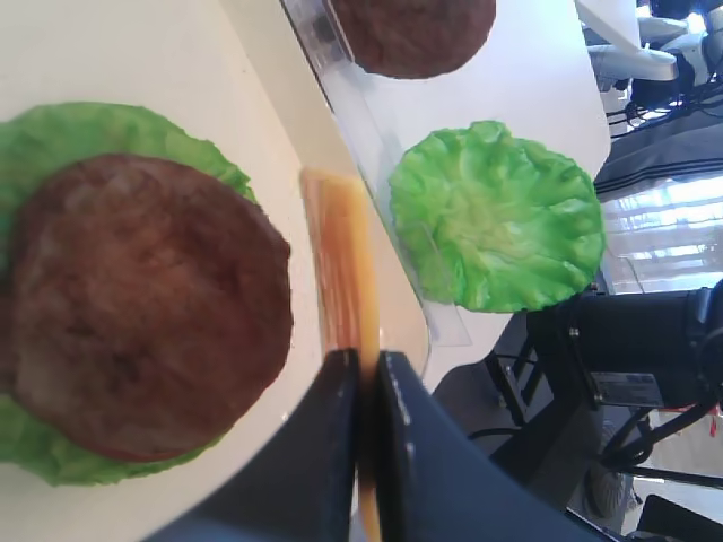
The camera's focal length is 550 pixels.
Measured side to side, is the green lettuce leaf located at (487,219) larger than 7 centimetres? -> yep
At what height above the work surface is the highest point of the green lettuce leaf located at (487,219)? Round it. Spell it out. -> ten centimetres
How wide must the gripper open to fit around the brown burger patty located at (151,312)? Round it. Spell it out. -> eight centimetres
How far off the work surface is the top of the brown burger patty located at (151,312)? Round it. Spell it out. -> four centimetres
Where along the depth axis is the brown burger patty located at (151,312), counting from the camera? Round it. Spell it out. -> sixteen centimetres
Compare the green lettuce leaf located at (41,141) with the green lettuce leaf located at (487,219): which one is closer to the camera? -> the green lettuce leaf located at (41,141)
